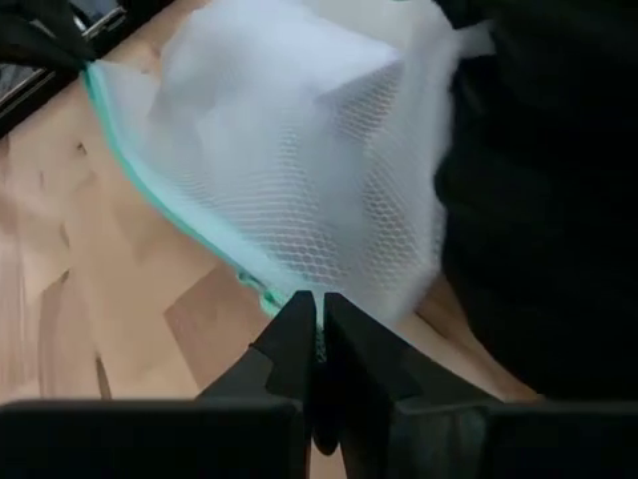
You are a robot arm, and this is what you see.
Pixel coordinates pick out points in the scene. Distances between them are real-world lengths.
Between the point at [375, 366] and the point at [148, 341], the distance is 19.5 centimeters.
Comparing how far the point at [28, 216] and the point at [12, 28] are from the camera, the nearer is the point at [12, 28].
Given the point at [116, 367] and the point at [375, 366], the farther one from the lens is the point at [116, 367].
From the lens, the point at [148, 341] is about 23.0 centimeters away.
